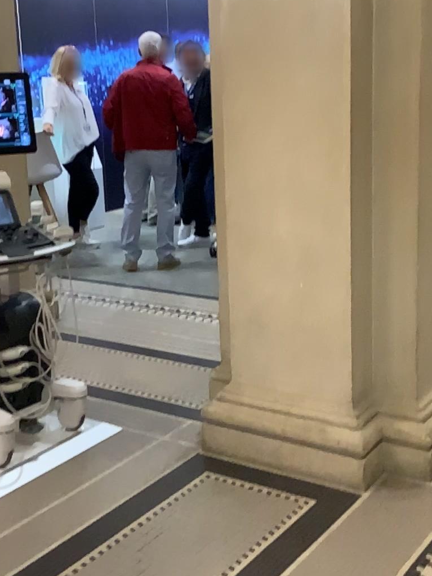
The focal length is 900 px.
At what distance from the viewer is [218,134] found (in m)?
3.38

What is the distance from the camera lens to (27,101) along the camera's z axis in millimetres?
3763

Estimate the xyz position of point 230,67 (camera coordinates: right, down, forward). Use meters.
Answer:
(0.06, -0.82, 3.30)

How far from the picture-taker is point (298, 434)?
3414mm

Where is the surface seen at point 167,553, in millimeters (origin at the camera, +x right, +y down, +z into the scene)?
(-154, 846, 2933)

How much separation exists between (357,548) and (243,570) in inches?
15.0

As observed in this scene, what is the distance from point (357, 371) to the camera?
3.44 metres

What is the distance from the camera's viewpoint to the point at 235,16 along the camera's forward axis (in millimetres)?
3245

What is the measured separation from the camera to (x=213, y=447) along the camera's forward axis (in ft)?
12.0

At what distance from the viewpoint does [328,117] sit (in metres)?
3.14

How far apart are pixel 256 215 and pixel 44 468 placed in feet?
4.20

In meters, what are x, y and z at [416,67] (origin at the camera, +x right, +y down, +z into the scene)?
(0.74, -0.81, 3.25)

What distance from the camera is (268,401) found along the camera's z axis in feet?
11.5

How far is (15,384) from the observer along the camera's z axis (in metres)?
3.73
